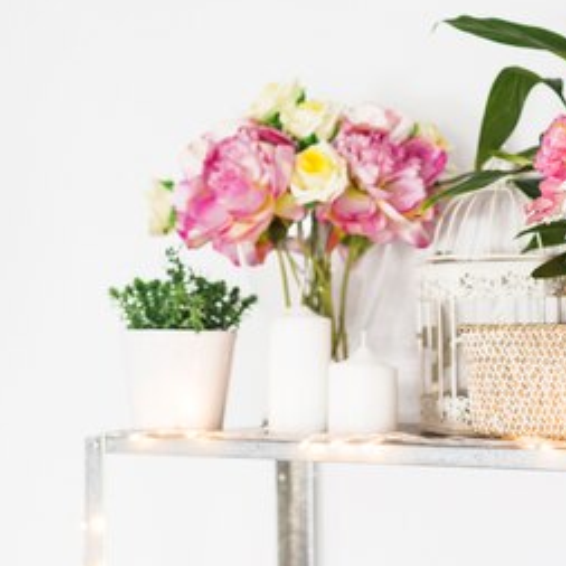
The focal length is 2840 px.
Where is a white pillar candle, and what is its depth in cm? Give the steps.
Pixel: (298, 372)
Opposite edges: (296, 432), (300, 305)
Size in pixels = sqrt((300 - 296)^2 + (432 - 305)^2) = 127 px
Real size: about 11.1 cm
Distance = focal length * real size / size in pixels = 2840 * 11.1 / 127 = 248.2 cm
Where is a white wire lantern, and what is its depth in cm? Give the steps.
Pixel: (477, 294)
Opposite edges: (432, 430), (511, 184)
Size in pixels = sqrt((511 - 432)^2 + (430 - 184)^2) = 258 px
Real size: about 22.2 cm
Distance = focal length * real size / size in pixels = 2840 * 22.2 / 258 = 244.4 cm
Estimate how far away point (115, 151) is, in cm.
283.6
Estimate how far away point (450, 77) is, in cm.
259.2
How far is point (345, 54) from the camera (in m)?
2.67
